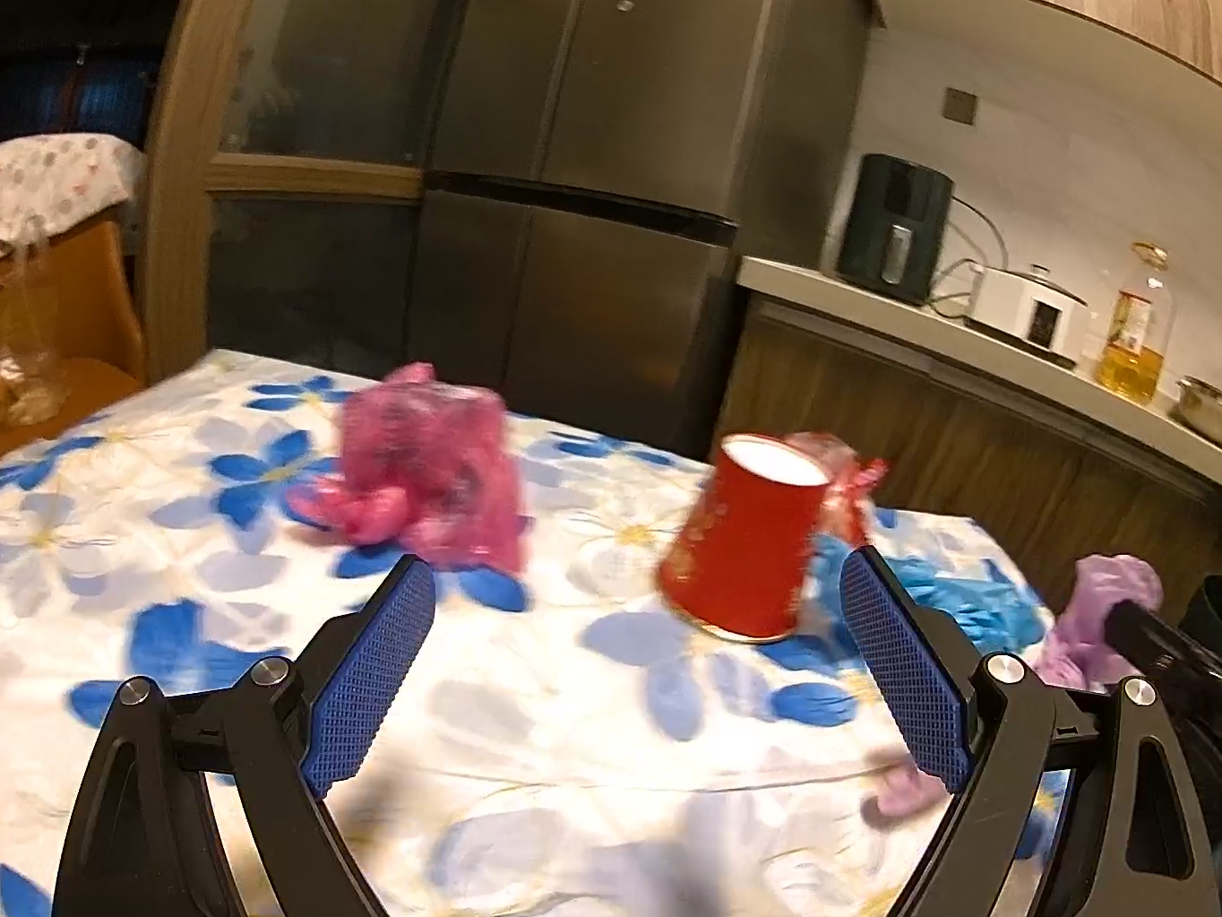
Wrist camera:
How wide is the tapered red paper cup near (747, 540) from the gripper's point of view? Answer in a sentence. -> The tapered red paper cup near (747, 540) is roughly 61 millimetres across.
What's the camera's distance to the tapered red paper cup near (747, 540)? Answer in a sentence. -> The tapered red paper cup near (747, 540) is at a depth of 227 millimetres.
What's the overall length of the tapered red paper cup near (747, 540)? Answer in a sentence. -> The maximum extent of the tapered red paper cup near (747, 540) is roughly 91 millimetres.
